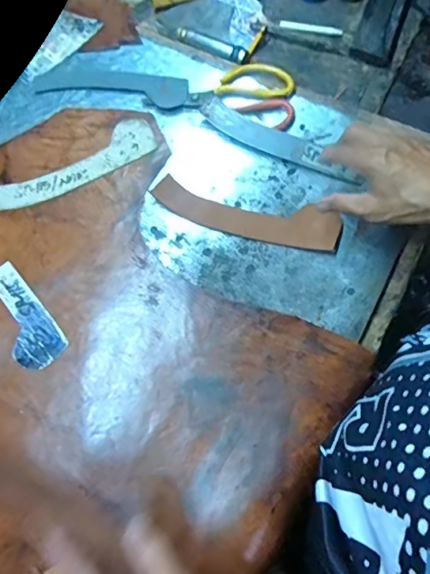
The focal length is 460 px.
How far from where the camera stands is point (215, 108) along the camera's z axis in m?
0.56

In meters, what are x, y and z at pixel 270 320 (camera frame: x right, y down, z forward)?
(0.058, 0.035, 0.482)

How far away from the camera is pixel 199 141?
55.8cm

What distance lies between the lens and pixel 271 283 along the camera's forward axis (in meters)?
0.50

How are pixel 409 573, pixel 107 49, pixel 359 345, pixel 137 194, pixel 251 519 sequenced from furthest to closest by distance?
pixel 107 49 → pixel 137 194 → pixel 359 345 → pixel 251 519 → pixel 409 573

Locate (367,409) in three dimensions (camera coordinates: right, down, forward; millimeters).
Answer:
(129, 104, 391)

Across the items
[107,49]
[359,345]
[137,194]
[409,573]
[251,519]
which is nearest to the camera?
[409,573]

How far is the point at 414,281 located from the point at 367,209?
1084 millimetres

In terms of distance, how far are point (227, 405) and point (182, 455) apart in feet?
0.21

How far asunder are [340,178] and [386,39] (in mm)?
243

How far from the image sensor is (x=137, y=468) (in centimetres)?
44.0

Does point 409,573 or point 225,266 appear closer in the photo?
point 409,573

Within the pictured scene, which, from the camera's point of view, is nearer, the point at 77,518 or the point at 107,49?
the point at 77,518

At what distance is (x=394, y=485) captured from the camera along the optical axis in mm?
303

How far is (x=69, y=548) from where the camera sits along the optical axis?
0.29m

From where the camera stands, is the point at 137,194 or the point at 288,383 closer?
the point at 288,383

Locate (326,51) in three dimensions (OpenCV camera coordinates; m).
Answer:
(0.152, -0.320, 0.627)

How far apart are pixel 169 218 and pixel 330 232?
18.2 cm

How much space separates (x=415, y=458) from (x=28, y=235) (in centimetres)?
43.9

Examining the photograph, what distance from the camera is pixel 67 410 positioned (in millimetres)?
460

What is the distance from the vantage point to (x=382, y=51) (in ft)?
2.00

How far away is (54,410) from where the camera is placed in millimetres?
460

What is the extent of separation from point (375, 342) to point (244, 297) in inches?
5.59
